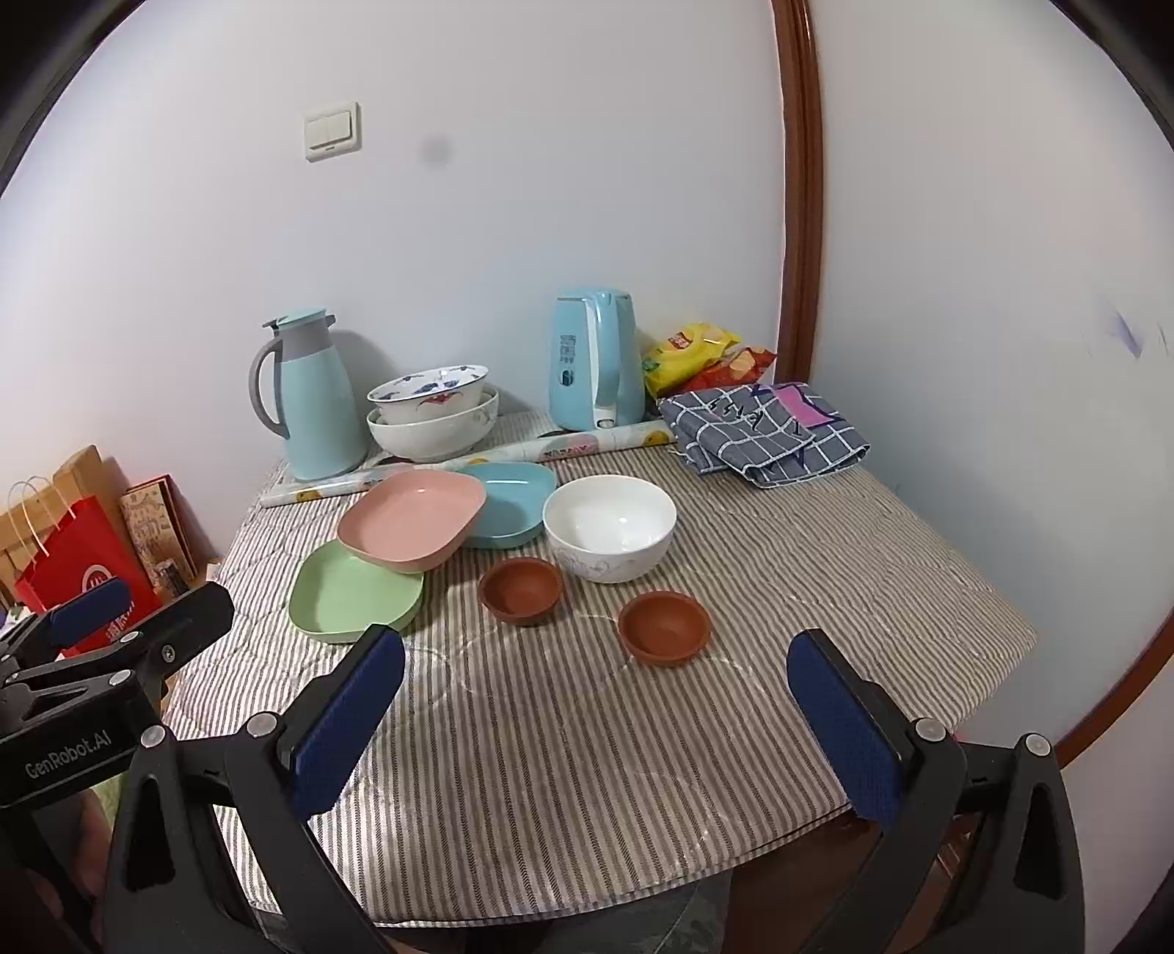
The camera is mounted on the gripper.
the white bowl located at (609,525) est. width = 11.8 centimeters.
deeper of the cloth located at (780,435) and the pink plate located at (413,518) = The cloth.
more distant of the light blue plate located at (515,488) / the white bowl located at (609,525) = The light blue plate.
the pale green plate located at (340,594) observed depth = 39.5 centimeters.
